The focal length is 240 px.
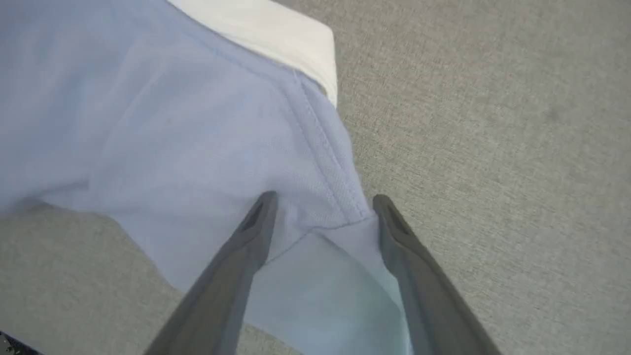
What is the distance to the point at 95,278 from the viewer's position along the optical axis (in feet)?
0.435

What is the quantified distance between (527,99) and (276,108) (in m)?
0.142

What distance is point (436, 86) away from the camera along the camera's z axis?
13.2 centimetres

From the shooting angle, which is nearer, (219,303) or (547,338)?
(219,303)

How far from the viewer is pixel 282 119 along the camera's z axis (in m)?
0.120

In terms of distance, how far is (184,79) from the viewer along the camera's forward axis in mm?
121

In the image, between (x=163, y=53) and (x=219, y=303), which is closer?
(x=219, y=303)

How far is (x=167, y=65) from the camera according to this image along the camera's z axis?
0.121 m

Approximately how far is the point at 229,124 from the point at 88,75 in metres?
0.084

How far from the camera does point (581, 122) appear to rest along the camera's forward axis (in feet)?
0.449

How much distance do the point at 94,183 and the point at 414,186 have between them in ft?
0.549

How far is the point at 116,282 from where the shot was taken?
13.3 centimetres

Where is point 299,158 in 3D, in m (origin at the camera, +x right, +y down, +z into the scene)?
(-0.008, -0.009, 0.118)

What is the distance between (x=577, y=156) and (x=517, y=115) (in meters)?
0.045

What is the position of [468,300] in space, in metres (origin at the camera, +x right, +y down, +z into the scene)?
(0.082, 0.067, 0.128)

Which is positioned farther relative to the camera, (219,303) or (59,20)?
(59,20)

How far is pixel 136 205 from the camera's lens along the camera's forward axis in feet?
0.401

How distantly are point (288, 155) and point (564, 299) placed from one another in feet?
0.575

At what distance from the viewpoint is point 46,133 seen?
12.4 cm

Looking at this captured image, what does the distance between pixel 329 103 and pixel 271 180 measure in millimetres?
47

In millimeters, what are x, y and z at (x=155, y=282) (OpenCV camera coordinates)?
(-89, 59, 132)
